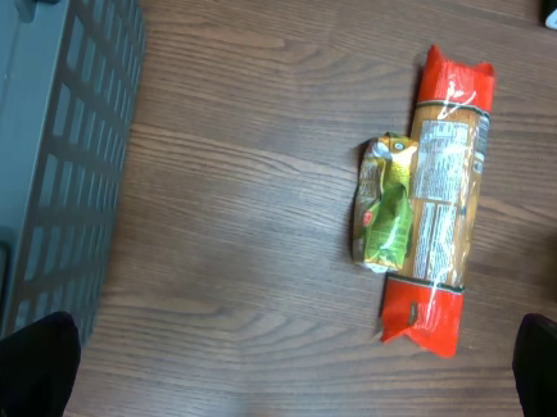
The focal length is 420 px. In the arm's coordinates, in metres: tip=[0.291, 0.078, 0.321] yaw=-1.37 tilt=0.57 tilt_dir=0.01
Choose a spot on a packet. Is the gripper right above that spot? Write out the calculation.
Packet: pixel (381, 236)
Spot straight below the gripper: (248, 255)
Gap right in the image ~ 0.120 m
Gap up in the image ~ 0.022 m
Image right, in the arm's axes = (cos(yaw), sin(yaw)) = (cos(-1.37), sin(-1.37)) = (0.199, -0.980)
Image up, in the arm's axes = (-sin(yaw), cos(yaw)) = (0.980, 0.199)
Move = gap right * image right + gap up * image up = 0.120 * (0.199, -0.980) + 0.022 * (0.980, 0.199) = (0.045, -0.113) m
Target = tip + move = (0.291, 0.078) + (0.045, -0.113) = (0.336, -0.035) m
Distance to move = sqrt(0.045**2 + (-0.113)**2) = 0.122 m
Lined up (within 0.02 m)? 0.122 >= 0.02, so no
